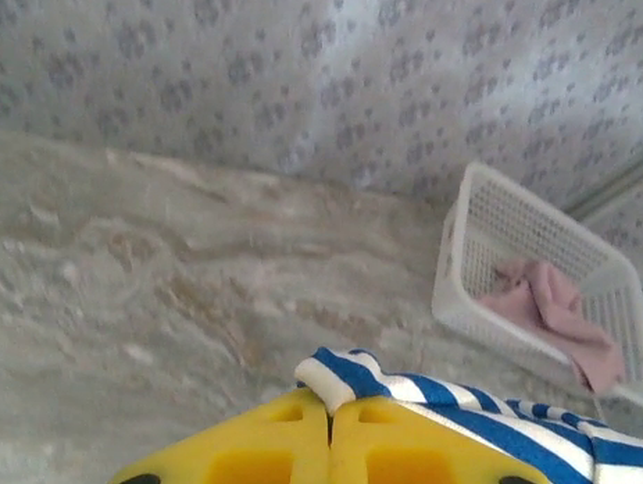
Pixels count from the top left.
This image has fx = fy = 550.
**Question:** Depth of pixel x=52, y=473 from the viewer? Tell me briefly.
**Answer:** Relative to the camera, pixel x=52, y=473 sits at a depth of 471 millimeters.

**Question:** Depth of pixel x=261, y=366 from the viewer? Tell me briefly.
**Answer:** Relative to the camera, pixel x=261, y=366 sits at a depth of 609 millimeters.

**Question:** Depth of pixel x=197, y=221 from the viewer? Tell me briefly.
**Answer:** Relative to the camera, pixel x=197, y=221 sits at a depth of 659 millimeters.

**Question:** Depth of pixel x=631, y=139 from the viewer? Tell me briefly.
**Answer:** Relative to the camera, pixel x=631, y=139 sits at a depth of 817 millimeters.

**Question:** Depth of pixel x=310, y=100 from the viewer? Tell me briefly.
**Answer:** Relative to the camera, pixel x=310, y=100 sits at a depth of 648 millimeters.

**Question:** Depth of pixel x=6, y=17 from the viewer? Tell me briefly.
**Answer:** Relative to the camera, pixel x=6, y=17 sits at a depth of 491 millimeters.

